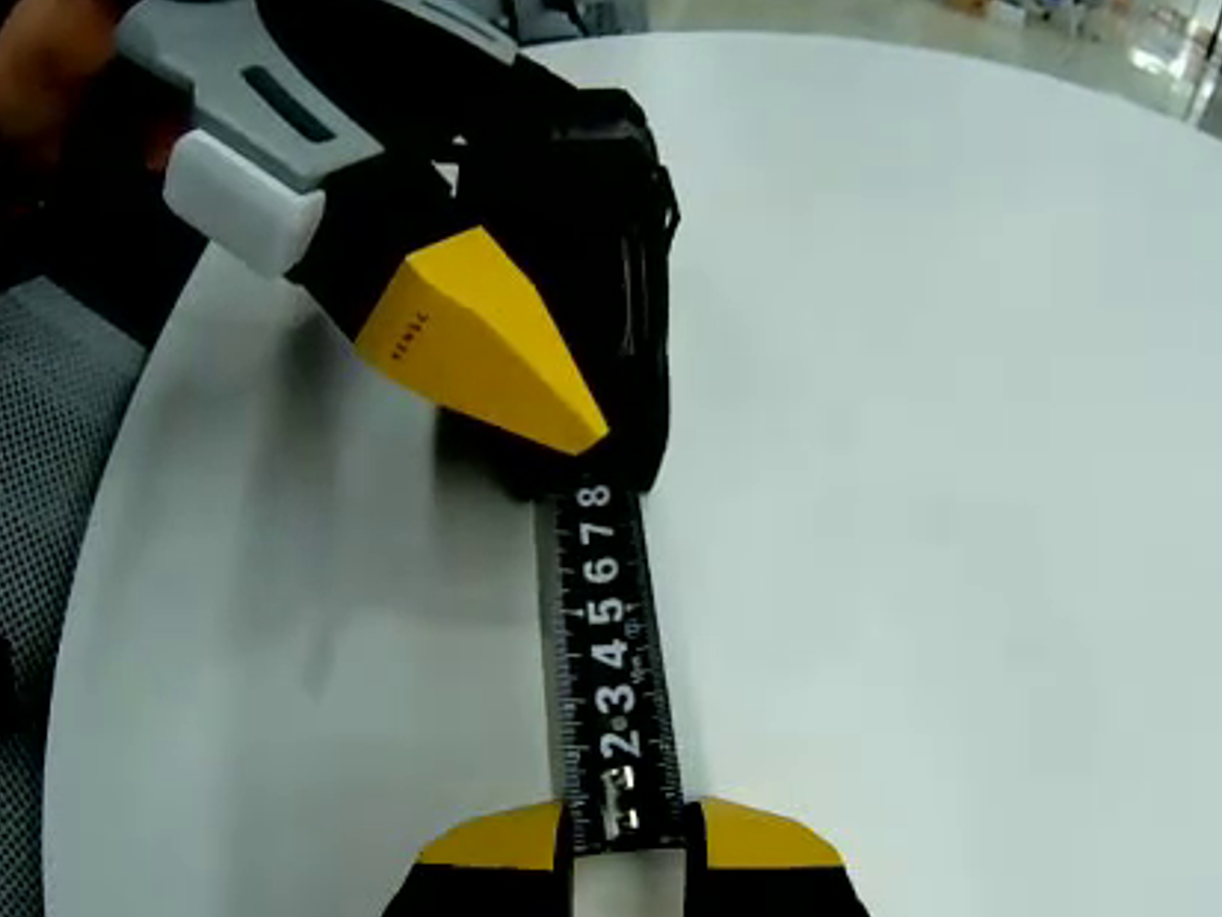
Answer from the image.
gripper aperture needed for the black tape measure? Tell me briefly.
Approximately 2.4 cm.
